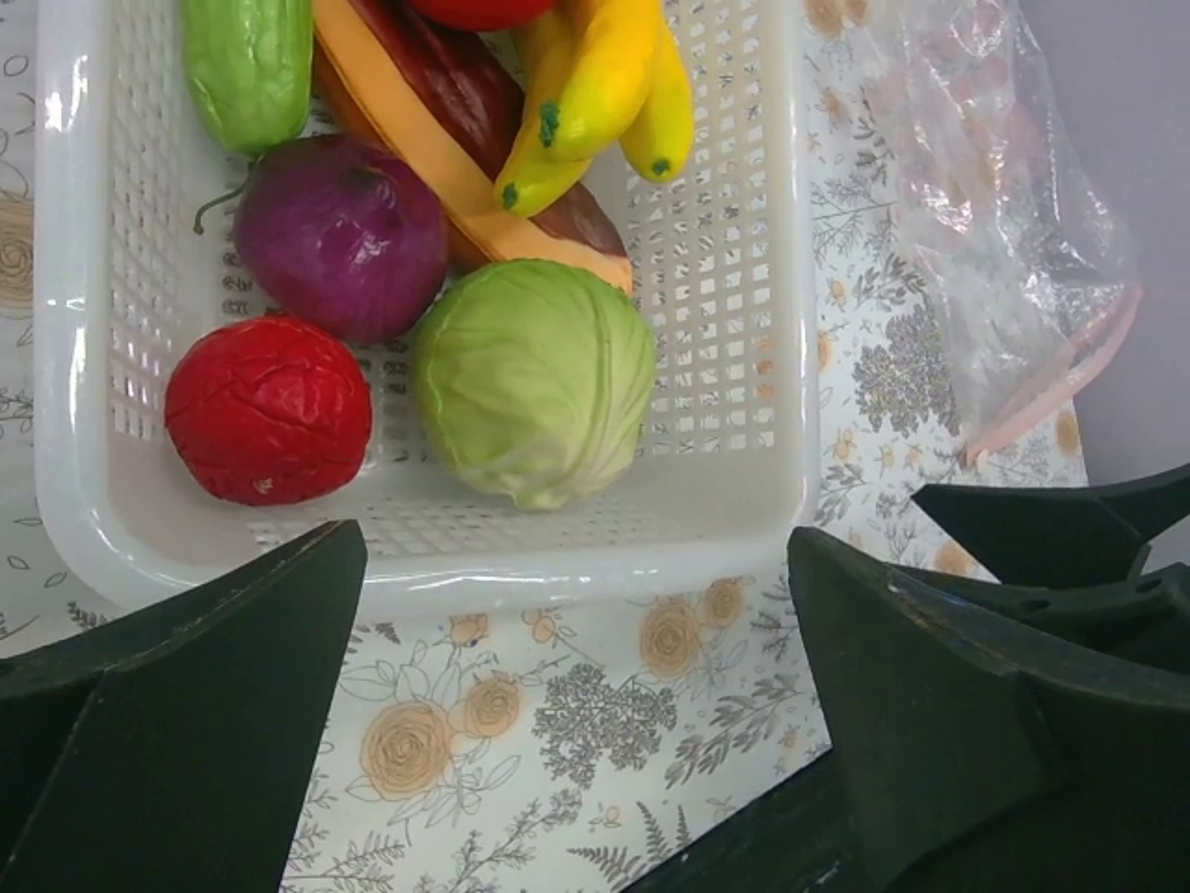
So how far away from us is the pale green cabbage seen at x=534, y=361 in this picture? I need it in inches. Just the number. 10.0
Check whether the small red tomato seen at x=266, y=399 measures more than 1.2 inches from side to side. Yes
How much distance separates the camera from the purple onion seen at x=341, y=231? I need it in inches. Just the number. 9.7
